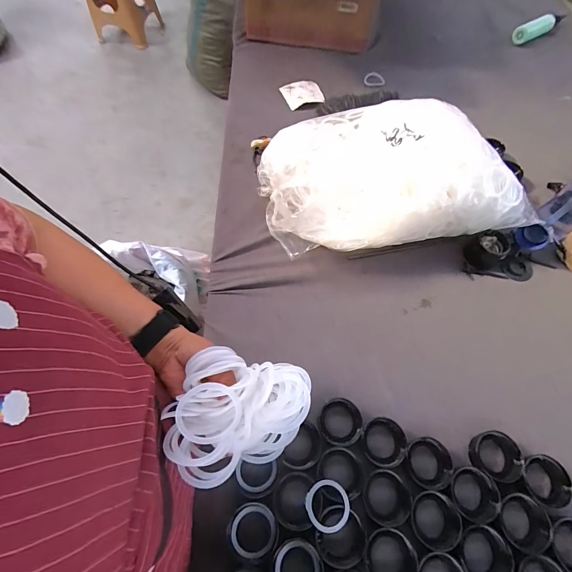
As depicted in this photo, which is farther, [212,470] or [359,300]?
[359,300]

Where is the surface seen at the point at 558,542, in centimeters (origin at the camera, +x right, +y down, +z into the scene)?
(39.2, 36.8, 47.5)

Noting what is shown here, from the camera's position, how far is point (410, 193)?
1.893ft

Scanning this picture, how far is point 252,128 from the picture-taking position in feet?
3.649

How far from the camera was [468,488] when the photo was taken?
495mm

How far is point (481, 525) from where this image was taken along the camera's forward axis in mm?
461

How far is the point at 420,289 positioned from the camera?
0.648m

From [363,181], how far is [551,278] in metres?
0.444

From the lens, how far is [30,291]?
20.2 centimetres

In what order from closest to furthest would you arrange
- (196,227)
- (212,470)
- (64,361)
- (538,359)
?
(64,361)
(212,470)
(538,359)
(196,227)

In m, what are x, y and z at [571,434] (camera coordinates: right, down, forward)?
(0.495, 0.257, 0.573)

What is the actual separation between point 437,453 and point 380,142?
526 millimetres

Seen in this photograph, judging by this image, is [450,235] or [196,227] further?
[196,227]

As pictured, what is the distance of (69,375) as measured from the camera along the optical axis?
199 mm

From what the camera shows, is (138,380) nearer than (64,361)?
No

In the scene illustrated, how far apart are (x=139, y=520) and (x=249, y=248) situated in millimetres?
498

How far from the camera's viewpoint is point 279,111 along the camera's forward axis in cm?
103.4

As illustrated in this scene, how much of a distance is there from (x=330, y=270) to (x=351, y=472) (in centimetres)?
34.7

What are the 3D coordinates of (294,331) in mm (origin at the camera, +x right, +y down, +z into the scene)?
(15, 83, 602)

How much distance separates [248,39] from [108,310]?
1215 mm

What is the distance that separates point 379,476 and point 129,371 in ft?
1.370

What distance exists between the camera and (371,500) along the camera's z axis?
0.486 metres

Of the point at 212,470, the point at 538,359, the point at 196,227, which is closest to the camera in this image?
the point at 212,470
